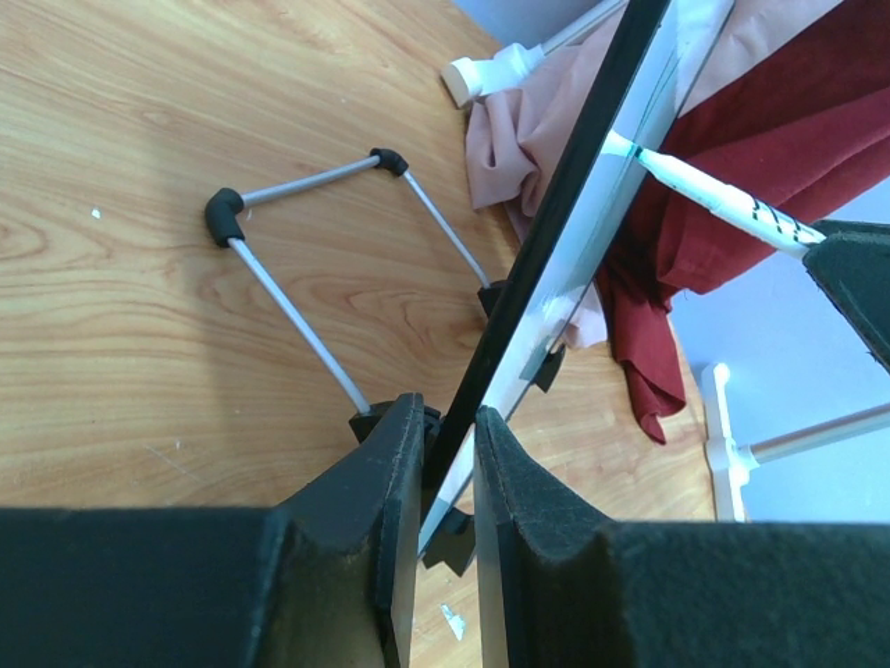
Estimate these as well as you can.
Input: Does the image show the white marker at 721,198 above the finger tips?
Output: yes
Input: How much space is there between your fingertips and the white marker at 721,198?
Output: 4.4 inches
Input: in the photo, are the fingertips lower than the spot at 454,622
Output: no
